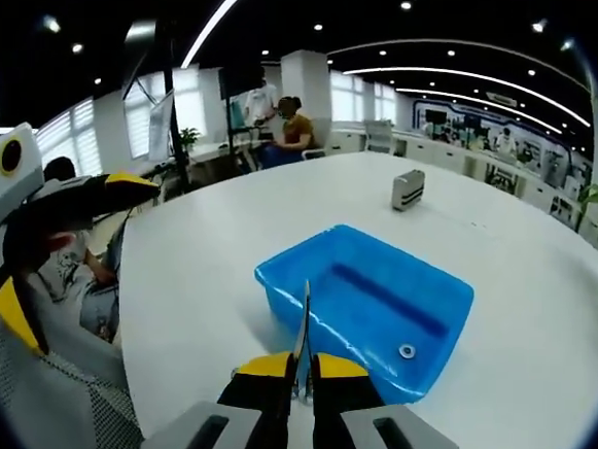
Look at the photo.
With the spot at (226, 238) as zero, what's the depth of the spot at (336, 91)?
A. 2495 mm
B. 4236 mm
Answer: B
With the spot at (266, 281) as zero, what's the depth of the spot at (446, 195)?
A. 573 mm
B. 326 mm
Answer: B
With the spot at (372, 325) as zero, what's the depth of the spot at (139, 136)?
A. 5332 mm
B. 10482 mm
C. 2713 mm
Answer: C
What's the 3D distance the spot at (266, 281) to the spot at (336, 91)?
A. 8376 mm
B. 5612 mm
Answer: B
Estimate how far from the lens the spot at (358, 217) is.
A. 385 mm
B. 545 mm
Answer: A
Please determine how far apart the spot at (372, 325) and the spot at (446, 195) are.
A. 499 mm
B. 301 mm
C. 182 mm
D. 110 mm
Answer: A
